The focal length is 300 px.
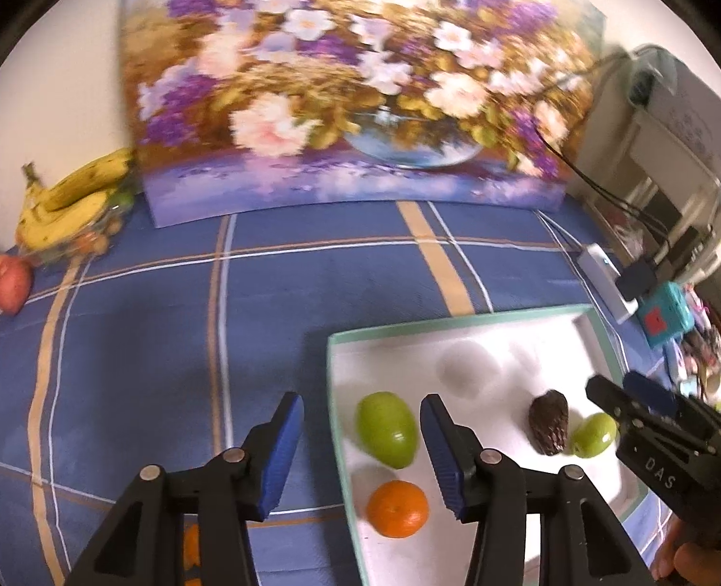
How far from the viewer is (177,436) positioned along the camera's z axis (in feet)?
0.549

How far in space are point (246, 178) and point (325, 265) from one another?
0.134 metres

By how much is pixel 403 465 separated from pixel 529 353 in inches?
6.46

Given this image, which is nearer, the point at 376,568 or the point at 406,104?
the point at 376,568

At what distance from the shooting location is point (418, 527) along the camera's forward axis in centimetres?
13.2

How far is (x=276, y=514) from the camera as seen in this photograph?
0.149 meters

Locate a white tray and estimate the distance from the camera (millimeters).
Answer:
[497, 329], 246 millimeters

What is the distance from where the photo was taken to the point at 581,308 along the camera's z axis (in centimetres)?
25.6

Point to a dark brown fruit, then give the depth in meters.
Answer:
(548, 423), 0.180 meters

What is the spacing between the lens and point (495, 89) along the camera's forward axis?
259 mm

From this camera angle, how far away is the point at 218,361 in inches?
8.10

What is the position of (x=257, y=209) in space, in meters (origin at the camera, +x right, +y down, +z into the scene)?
(-0.116, -0.097, 0.311)

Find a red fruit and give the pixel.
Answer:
[9, 281]

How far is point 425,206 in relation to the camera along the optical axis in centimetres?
35.0

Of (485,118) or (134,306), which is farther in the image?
(485,118)

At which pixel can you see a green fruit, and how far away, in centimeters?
(386, 428), 16.2 centimeters

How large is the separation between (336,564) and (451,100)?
1.427 feet

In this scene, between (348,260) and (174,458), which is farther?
(348,260)

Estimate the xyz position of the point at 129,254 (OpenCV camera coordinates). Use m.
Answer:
(-0.261, -0.052, 0.257)

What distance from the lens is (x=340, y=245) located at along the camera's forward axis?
11.36 inches

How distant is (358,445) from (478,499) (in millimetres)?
139
